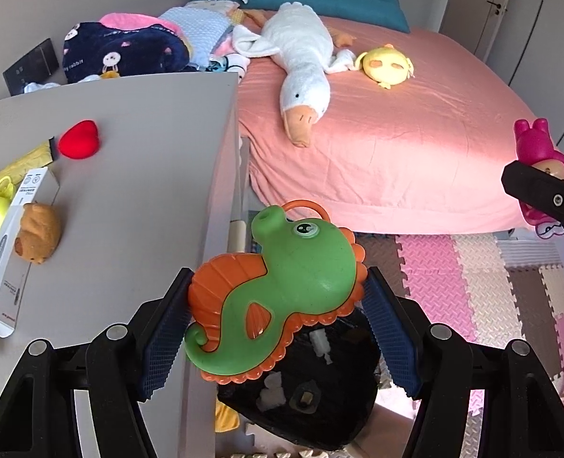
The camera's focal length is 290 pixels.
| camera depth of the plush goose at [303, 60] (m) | 0.794 |
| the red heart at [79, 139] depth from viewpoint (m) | 0.226 |
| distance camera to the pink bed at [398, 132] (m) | 0.792 |
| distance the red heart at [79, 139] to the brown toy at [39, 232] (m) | 0.114 |
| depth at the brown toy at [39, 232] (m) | 0.158 |
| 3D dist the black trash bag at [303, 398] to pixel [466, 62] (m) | 1.911 |
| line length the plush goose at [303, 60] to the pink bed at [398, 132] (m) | 0.364 |
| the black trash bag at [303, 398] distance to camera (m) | 0.738 |
